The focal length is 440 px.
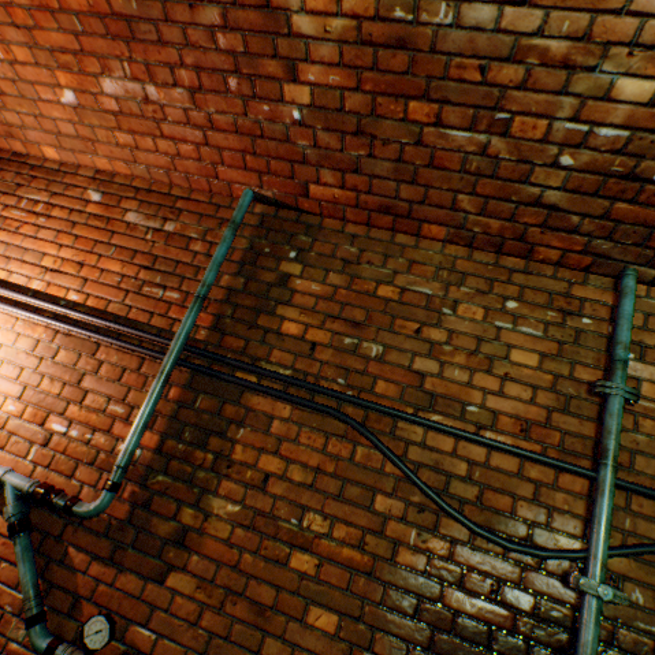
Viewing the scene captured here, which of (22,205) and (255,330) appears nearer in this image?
(255,330)

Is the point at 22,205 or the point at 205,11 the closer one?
the point at 205,11

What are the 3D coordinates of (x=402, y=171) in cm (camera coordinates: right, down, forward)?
(40, -82, 230)

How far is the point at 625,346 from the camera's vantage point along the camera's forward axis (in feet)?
7.07

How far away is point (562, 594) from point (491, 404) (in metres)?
0.85

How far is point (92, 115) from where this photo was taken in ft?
9.00

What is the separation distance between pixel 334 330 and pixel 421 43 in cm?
142

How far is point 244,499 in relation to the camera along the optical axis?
222 cm

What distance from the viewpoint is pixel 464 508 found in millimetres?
2082

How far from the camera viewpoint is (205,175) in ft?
9.28

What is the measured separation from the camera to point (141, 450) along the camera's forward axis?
2.38 m

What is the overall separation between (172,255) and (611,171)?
2.43 m

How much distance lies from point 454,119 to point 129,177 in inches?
89.9

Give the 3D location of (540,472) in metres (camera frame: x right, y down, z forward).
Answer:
(1.02, 0.69, 2.09)

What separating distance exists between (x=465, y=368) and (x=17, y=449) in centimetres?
252

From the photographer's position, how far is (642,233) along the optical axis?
211 centimetres

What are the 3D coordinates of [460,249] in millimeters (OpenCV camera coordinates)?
(784, -461, 2569)

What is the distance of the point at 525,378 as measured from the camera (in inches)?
89.0

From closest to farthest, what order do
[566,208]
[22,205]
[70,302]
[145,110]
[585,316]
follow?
[566,208]
[585,316]
[145,110]
[70,302]
[22,205]

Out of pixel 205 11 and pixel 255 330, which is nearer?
pixel 205 11

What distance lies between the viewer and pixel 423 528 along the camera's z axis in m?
2.07

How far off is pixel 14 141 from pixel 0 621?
309 cm

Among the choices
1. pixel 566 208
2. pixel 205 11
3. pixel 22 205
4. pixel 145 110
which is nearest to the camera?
pixel 205 11
